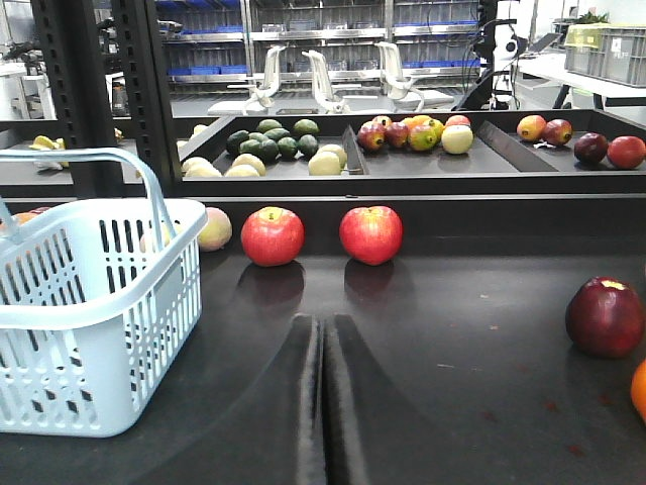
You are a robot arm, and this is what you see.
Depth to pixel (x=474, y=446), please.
44.5 centimeters
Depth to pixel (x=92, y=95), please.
90.5 centimeters
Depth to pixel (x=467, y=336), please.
59.9 centimeters
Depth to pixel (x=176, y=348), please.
56.4 centimeters
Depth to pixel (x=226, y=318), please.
65.9 centimeters
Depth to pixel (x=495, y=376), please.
53.1 centimeters
